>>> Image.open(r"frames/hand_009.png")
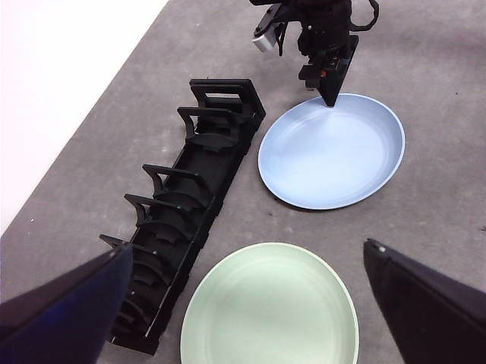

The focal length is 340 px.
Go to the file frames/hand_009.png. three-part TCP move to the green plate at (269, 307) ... 1 inch right; 8 inches down; 8 inches forward
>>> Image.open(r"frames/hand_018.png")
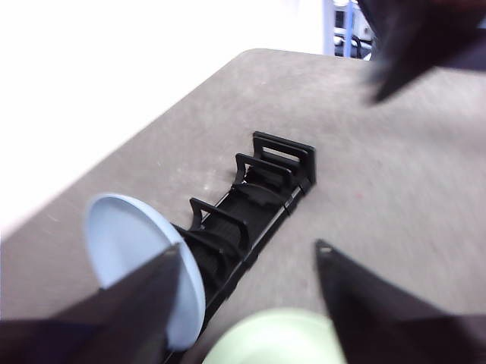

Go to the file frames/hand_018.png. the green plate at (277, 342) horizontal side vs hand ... right
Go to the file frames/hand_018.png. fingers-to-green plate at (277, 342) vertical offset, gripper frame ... 10 inches down
